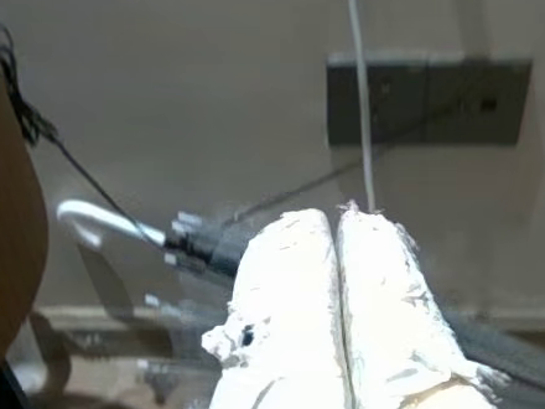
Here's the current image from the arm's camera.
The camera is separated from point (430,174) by seventy-eight centimetres.
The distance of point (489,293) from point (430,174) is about nineteen centimetres.
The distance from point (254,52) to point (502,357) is forty-one centimetres.
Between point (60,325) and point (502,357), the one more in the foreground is point (502,357).
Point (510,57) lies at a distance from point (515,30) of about three centimetres.
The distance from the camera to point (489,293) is ninety centimetres.
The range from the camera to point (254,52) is seventy-one centimetres.
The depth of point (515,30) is sixty-seven centimetres.
